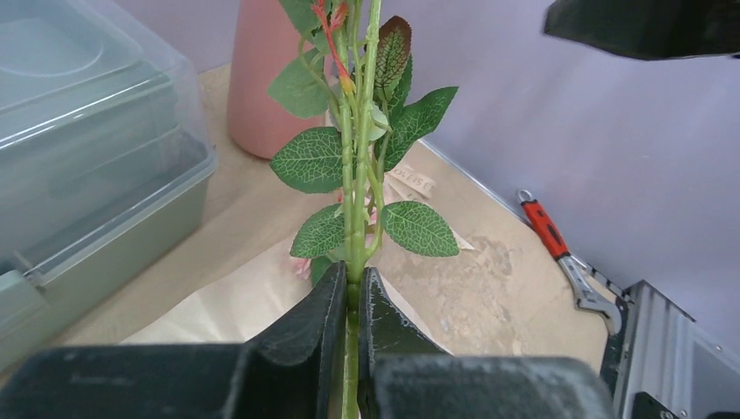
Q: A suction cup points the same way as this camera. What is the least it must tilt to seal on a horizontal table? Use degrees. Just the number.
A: 40
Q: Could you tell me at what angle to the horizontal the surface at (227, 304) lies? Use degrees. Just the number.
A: 4
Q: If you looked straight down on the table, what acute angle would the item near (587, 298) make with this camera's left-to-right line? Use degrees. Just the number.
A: 63
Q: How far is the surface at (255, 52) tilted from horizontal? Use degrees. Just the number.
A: 84
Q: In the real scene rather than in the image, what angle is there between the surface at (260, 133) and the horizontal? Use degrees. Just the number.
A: 86
